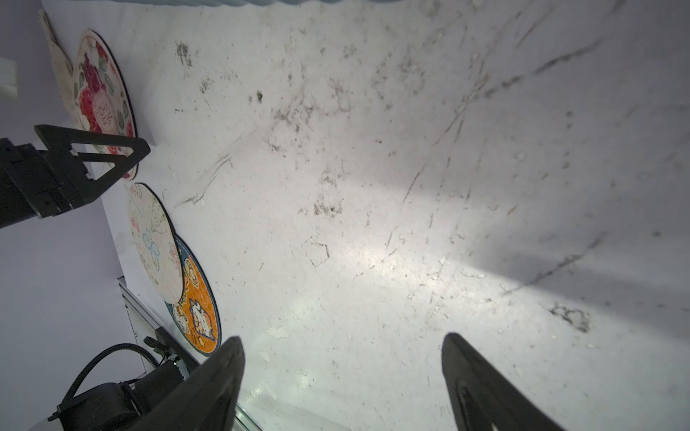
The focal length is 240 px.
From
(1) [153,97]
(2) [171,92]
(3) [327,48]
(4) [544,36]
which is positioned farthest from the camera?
(1) [153,97]

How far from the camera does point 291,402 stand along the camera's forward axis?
251 mm

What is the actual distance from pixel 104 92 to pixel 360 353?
0.429 meters

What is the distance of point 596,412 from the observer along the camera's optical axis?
104 millimetres

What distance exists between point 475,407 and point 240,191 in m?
0.199

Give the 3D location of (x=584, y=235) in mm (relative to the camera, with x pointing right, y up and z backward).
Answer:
(93, -8, -92)

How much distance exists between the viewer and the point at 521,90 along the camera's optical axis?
0.092 m

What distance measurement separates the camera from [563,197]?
0.305 feet

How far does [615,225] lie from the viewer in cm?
8.7

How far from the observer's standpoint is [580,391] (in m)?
0.106

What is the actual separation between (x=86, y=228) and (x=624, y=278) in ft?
2.499

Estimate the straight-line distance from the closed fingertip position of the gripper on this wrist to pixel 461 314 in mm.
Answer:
70

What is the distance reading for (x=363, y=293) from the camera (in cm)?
16.1

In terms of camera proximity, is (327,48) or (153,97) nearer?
(327,48)

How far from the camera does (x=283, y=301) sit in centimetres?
21.4

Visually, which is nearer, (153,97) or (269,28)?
(269,28)

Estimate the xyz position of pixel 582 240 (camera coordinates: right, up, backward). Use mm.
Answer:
(93, -10, -93)

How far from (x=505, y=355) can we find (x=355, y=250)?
0.300 feet

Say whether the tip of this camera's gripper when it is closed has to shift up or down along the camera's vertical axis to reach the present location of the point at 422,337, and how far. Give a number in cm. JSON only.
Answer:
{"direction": "down", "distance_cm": 1.9}

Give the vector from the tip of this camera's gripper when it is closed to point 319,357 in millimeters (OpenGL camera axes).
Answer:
(-19, -64, -109)

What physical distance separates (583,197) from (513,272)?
3.8 cm

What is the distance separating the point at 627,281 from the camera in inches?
3.50

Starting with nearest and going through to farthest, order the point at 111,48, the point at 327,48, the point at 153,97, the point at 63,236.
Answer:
the point at 327,48 < the point at 153,97 < the point at 111,48 < the point at 63,236

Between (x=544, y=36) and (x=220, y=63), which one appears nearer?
(x=544, y=36)

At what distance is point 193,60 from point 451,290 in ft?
0.815

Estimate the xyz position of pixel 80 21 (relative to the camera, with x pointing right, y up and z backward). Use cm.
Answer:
(-33.9, 23.1, -31.3)

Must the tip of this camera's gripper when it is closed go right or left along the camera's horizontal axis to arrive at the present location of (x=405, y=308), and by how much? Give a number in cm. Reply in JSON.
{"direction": "right", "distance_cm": 3.8}
